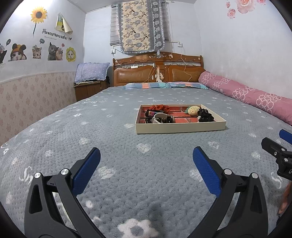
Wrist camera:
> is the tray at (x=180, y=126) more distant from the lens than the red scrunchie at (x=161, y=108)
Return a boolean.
False
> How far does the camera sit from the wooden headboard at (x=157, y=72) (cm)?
193.1 cm
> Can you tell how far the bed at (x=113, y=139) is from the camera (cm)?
33.0 cm
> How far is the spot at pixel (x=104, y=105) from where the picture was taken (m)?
0.735 m
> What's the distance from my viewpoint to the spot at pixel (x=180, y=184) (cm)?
17.0 cm
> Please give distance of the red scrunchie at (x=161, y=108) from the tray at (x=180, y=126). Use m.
0.156 m
